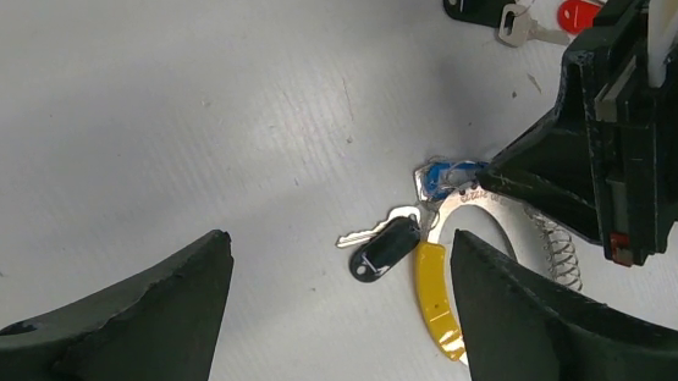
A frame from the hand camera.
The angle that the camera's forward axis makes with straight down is 15 deg.
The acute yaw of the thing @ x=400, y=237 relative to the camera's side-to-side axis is 39 deg.
